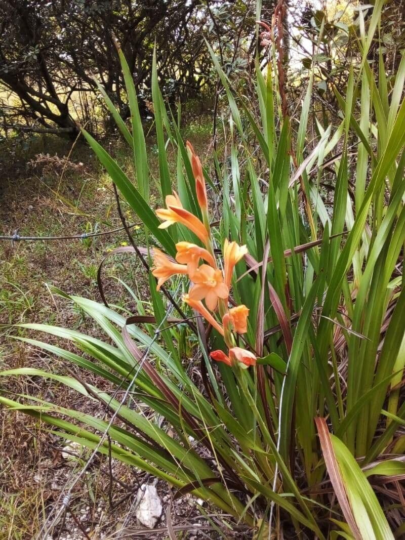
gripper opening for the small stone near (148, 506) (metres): 0.049
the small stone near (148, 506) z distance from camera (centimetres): 89.4
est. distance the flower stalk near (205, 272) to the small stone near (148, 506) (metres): 0.655
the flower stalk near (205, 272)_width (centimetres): 10.2
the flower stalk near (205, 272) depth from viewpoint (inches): 17.9
